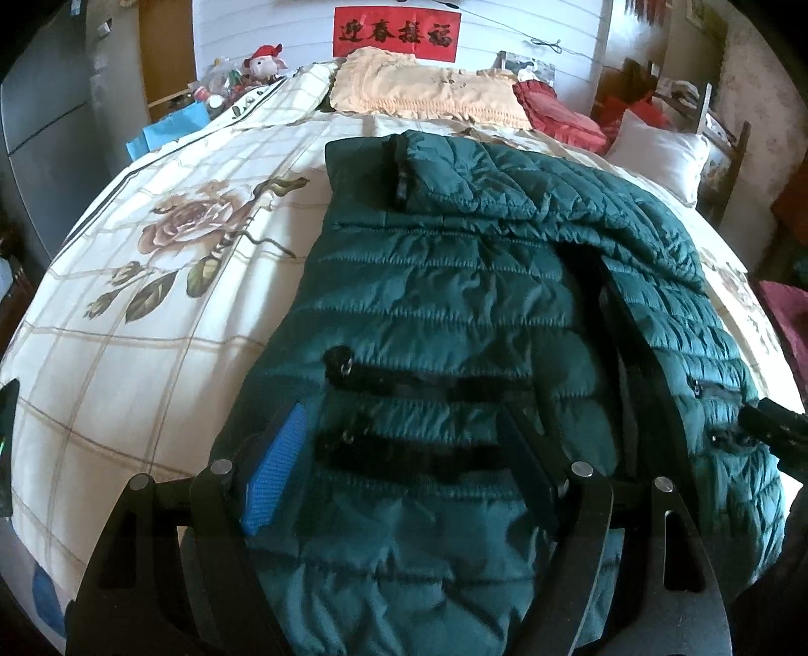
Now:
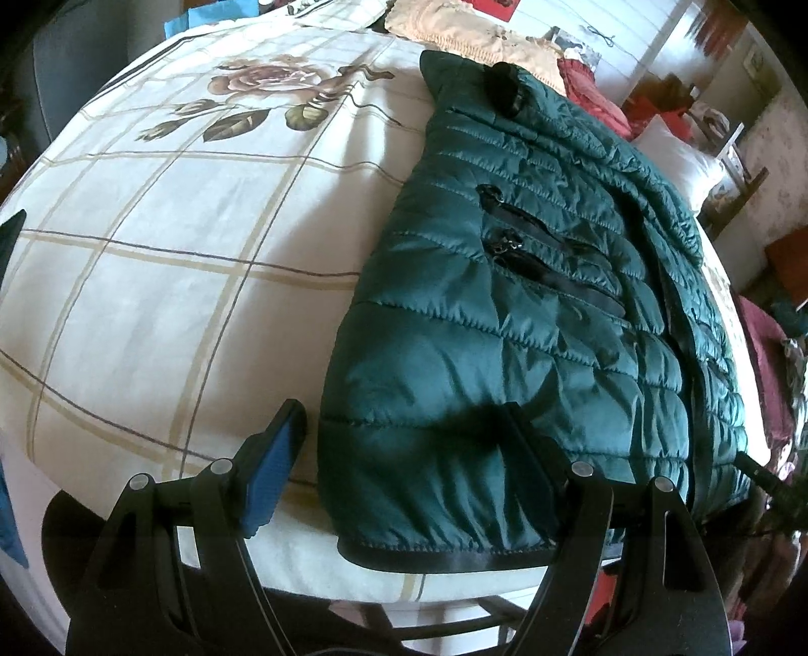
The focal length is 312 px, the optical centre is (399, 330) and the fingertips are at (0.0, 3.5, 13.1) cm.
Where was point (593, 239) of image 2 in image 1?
[507, 363]
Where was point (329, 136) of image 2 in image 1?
[214, 302]
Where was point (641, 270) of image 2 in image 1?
[587, 380]
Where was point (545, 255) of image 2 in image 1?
[412, 426]
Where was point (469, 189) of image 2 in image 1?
[311, 364]
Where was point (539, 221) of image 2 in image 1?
[410, 375]
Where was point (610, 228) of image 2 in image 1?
[547, 323]
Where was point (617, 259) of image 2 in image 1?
[543, 381]
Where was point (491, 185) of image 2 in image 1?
[342, 347]
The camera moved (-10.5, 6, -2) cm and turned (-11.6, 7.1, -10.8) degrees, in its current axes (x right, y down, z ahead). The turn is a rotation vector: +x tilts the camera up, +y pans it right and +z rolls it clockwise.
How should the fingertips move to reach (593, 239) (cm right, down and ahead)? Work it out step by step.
In image 1: (507, 363)
Lens distortion: too large to triangulate
Depth by eye ≈ 19.1 cm
Right of the camera ≈ 14.3 cm
Down from the camera ≈ -6.7 cm
Offset = (right, down, depth) - fingertips = (14.3, -6.7, 19.1) - (0.0, 3.5, 13.1) = (14.3, -10.2, 6.0) cm
Between the fingers? no
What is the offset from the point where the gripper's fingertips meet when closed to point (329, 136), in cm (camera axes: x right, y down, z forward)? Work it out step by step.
In image 1: (214, 302)
Lens distortion: too large to triangulate
Depth by eye ≈ 20.5 cm
Right of the camera ≈ -5.5 cm
Down from the camera ≈ -15.2 cm
Offset = (right, down, depth) - fingertips = (-5.5, -15.2, 20.5) - (0.0, 3.5, 13.1) = (-5.5, -18.7, 7.4) cm
Between the fingers? no
